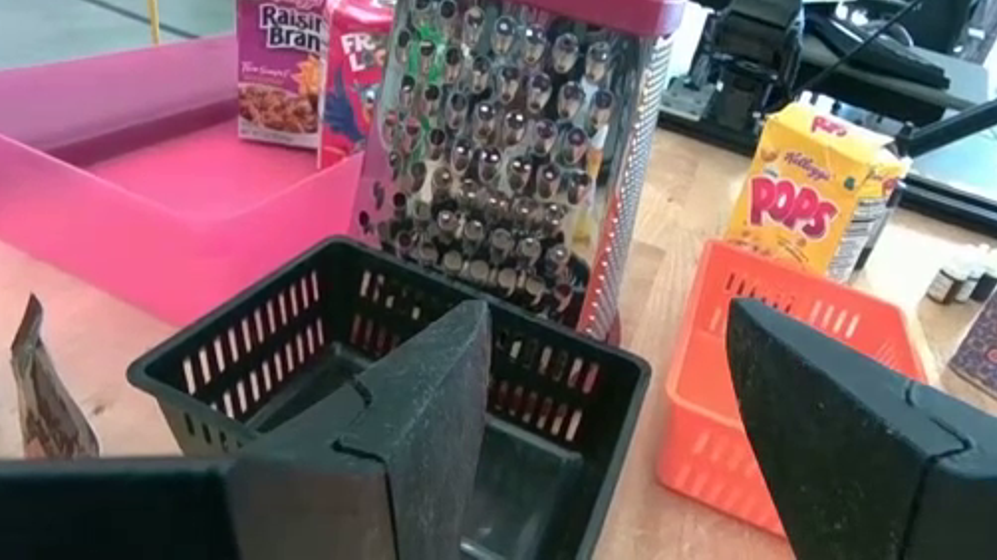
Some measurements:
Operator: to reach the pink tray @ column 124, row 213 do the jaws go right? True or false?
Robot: false
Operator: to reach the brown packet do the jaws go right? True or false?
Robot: false
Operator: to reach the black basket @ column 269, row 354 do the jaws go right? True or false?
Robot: false
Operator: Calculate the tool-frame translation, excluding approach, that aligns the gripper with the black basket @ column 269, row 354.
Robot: left by 124 mm, then down by 90 mm
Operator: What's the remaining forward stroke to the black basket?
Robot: 130 mm
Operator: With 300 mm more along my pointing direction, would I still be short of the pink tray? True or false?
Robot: false
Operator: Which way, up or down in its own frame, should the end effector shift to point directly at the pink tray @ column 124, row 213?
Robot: down
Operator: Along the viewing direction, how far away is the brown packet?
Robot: 115 mm
